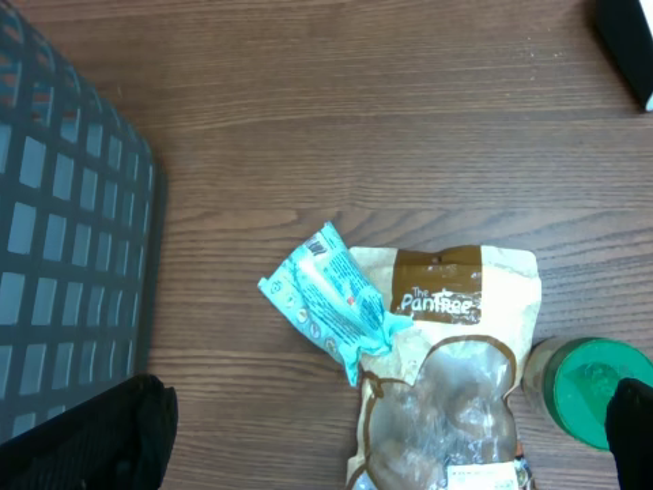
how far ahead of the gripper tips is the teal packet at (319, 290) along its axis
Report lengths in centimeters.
21.5
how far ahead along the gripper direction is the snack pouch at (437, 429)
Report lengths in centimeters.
15.3
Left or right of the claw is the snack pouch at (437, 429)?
right
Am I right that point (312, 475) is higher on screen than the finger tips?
no
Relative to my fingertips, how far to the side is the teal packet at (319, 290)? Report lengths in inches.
left by 1.8
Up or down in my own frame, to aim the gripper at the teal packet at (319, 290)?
down
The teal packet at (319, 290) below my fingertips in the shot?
no
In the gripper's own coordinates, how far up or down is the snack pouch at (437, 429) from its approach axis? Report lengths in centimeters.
down by 18.2
